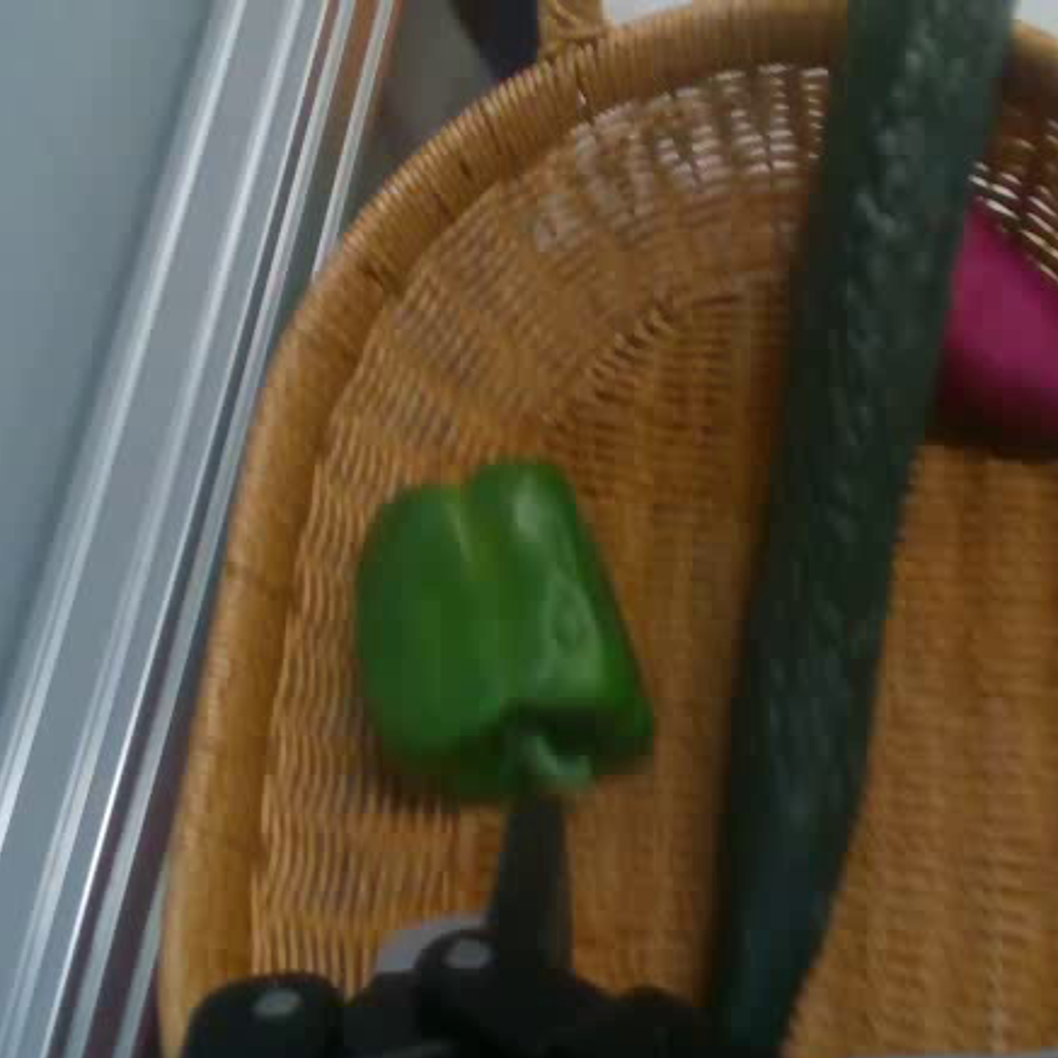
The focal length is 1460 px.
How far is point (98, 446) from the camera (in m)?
0.552
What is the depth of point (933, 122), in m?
0.337
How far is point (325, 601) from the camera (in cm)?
40.1
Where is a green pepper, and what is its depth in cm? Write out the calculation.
Position in the image: (502, 633)
Edge pixels: (357, 682), (614, 602)
Span in the image = sqrt((614 - 357)^2 + (682 - 602)^2) = 269 px
Real span ≈ 6.8 cm
Distance = focal length * real span / span in the image = 1460 * 6.8 / 269 = 36.9 cm
